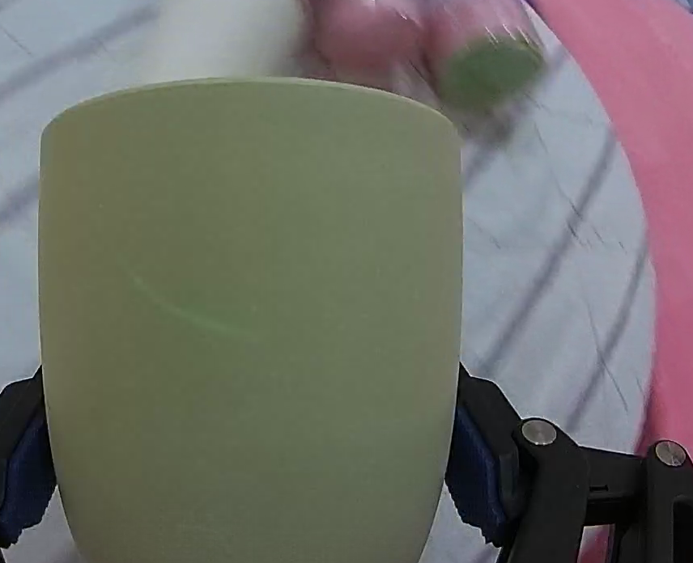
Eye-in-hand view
* **less depth (the spot at pixel (329, 214) vs the spot at pixel (493, 278)):** spot at pixel (329, 214)
* **measured depth of the spot at pixel (613, 51) (mm):** 652
* **distance between the spot at pixel (356, 155) and the spot at pixel (329, 214) (mm):** 9
* **nearer to lens (the spot at pixel (573, 243) / the spot at pixel (49, 295)):** spot at pixel (49, 295)
* **depth to the spot at pixel (356, 155) (mm):** 63
